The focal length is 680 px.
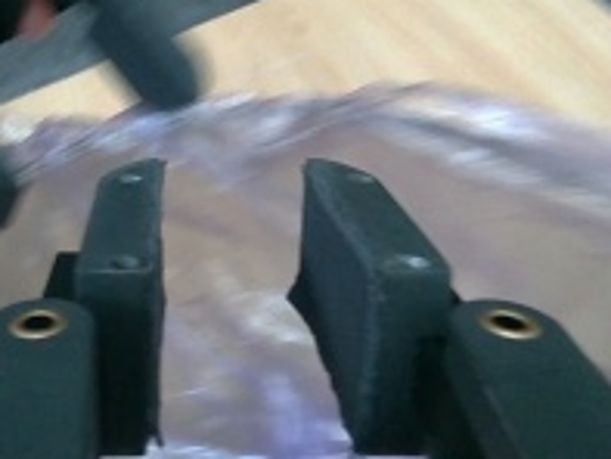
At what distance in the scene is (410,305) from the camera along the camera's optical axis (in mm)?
79

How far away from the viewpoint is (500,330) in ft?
0.250

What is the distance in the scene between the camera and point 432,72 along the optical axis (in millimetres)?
494

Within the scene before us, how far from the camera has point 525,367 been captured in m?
0.070

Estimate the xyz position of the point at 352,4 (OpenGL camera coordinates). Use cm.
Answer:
(3.6, 17.9, -54.0)

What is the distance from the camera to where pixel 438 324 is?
81 millimetres

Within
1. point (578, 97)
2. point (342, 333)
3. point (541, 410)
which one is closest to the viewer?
point (541, 410)

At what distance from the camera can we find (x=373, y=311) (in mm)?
80

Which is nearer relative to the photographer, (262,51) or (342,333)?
(342,333)

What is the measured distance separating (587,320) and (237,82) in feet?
0.903

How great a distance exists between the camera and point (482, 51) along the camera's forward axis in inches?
19.83

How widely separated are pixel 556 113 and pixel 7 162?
40.4 centimetres

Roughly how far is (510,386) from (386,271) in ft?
0.058

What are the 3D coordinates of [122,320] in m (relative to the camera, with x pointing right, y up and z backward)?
(-0.021, -0.011, -0.076)

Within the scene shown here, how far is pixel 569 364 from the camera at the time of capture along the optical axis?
7.1 centimetres

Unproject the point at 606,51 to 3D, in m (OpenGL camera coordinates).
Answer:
(0.202, 0.123, -0.496)

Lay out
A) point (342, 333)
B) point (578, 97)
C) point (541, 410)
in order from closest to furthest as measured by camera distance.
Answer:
point (541, 410) → point (342, 333) → point (578, 97)

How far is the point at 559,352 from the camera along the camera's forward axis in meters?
0.073

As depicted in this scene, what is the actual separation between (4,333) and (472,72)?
466 millimetres

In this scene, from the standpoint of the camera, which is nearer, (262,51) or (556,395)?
(556,395)

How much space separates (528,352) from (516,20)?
492 mm

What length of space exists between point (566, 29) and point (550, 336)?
1.595ft

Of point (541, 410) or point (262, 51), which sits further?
point (262, 51)
